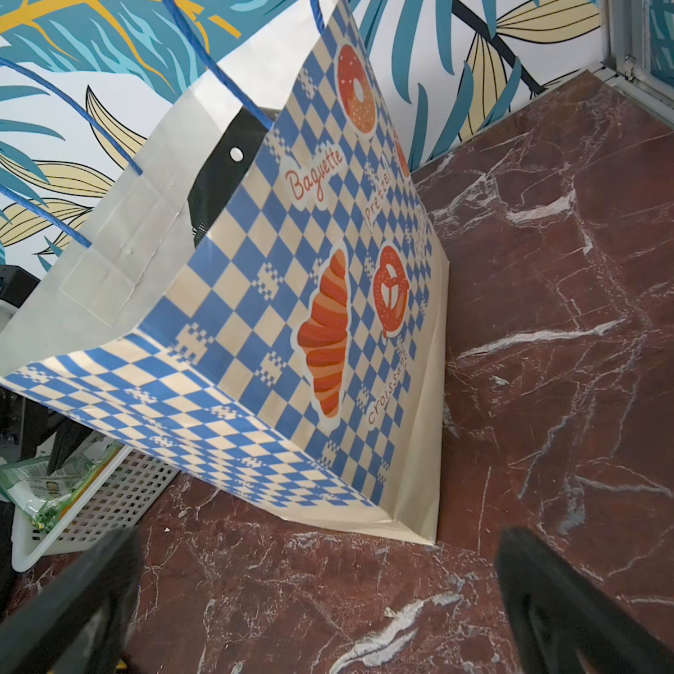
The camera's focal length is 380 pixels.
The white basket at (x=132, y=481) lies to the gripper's left.
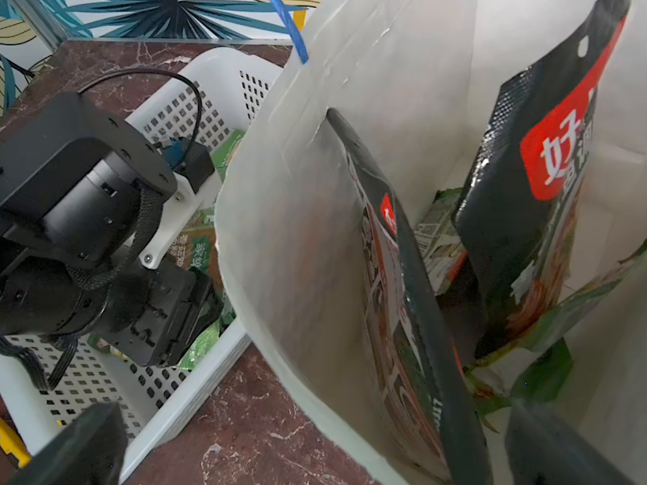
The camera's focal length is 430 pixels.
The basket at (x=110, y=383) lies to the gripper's left.
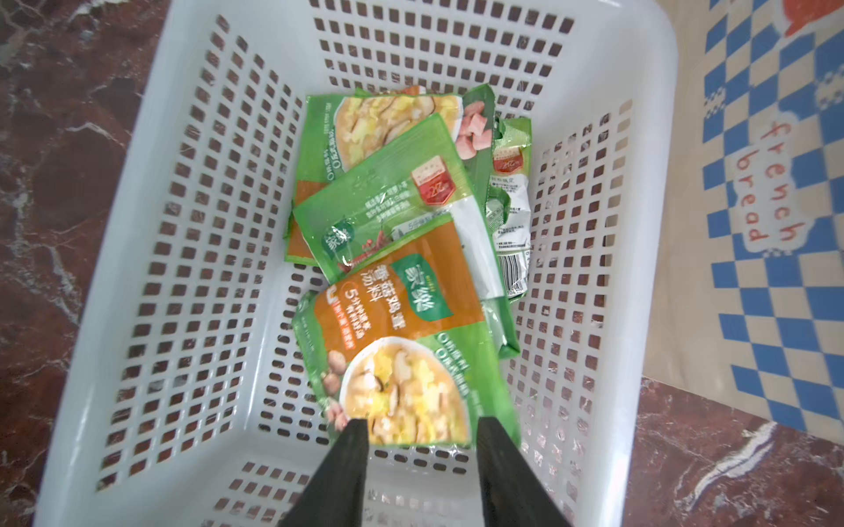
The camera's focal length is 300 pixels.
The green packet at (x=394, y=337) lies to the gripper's left.
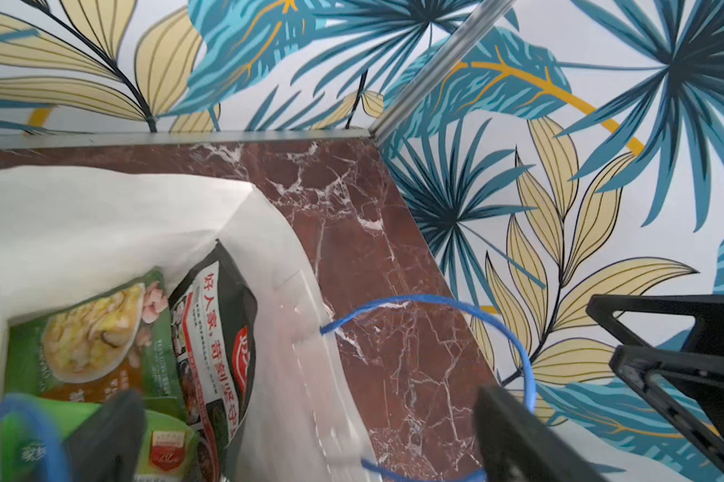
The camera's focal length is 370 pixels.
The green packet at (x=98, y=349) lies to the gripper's left.
